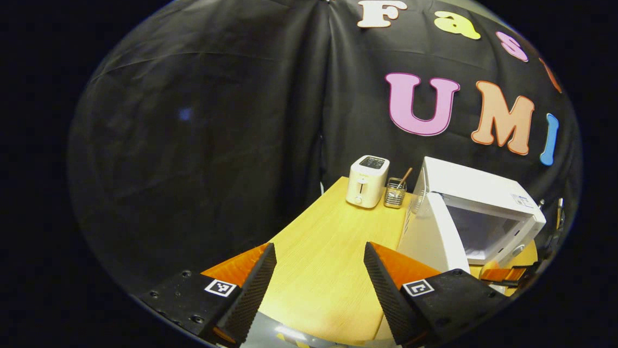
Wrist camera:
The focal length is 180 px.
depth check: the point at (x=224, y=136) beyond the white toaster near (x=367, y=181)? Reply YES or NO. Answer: NO.
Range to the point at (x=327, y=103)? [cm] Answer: 76.9 cm.
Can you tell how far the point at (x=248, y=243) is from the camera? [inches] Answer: 24.5 in.
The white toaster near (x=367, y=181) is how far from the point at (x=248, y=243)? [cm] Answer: 52.9 cm.
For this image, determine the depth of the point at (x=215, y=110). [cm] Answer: 40.4 cm.
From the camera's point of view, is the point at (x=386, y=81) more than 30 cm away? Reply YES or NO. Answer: YES.
